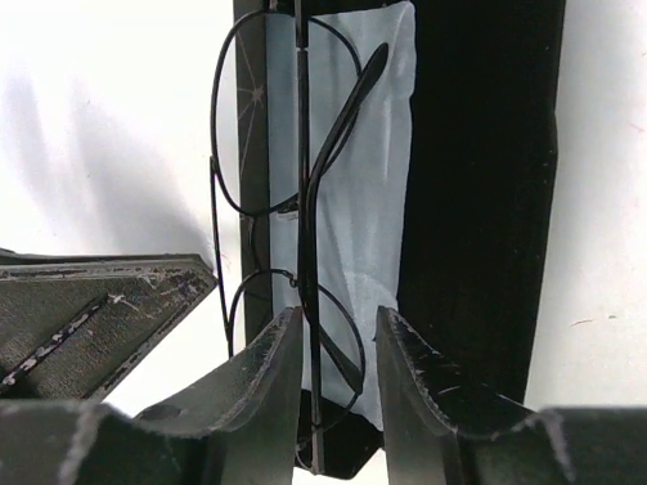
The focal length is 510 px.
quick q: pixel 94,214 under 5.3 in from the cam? no
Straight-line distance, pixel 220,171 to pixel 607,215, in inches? about 5.7 in
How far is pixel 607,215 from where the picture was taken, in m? about 0.134 m
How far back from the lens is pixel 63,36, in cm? about 25.5 cm
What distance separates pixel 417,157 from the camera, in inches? about 5.9 in
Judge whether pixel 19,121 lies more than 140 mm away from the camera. yes
